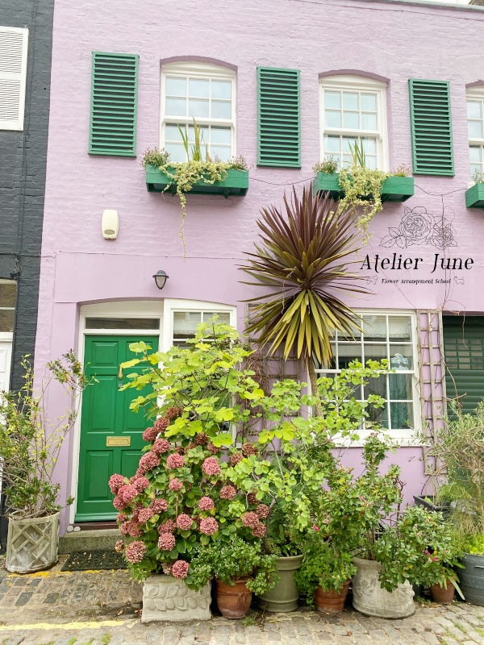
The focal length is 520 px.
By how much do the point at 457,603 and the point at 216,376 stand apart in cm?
286

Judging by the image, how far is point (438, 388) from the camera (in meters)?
6.41

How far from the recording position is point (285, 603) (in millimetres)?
4277

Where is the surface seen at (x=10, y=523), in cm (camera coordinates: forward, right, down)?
(510, -228, 198)

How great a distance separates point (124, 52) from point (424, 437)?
5778 mm

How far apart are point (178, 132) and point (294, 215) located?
1.97 metres

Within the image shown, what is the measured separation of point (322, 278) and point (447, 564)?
10.0ft

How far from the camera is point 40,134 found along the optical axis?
6230 millimetres

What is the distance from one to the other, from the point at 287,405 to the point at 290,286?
199 cm

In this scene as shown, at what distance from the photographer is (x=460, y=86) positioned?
706 centimetres

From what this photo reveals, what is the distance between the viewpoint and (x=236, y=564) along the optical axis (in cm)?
399

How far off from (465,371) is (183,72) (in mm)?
5358

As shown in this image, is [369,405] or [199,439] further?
[369,405]

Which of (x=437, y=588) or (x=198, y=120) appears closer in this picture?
(x=437, y=588)

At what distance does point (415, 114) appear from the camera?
22.6 feet

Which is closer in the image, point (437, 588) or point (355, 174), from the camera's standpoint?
point (437, 588)

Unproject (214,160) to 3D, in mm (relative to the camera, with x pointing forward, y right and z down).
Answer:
(6277, -328, -1970)

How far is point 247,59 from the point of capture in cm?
669

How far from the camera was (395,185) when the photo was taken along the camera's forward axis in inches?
253

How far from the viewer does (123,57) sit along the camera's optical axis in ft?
21.1

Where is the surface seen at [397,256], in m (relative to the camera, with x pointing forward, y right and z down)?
(6.60, 1.98, -0.84)
